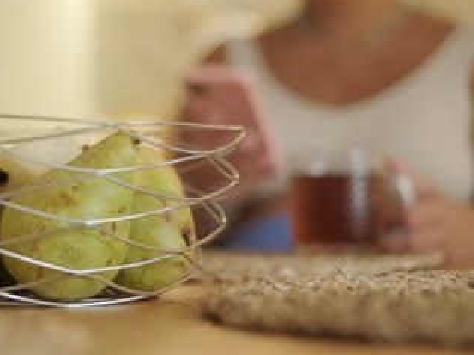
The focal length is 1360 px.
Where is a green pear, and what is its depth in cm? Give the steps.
Pixel: (71, 234)
Endpoints: (30, 289), (129, 135)
Apparent size = √((129 - 30)² + (289 - 135)²) = 183 px
Physical size ≈ 9.4 cm
Depth = focal length × physical size / apparent size = 1360 × 9.4 / 183 = 69.9 cm
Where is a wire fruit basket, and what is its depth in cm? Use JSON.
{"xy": [9, 203], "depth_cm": 69.5}
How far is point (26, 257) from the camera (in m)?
0.69
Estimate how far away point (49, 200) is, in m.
0.69
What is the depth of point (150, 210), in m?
0.74
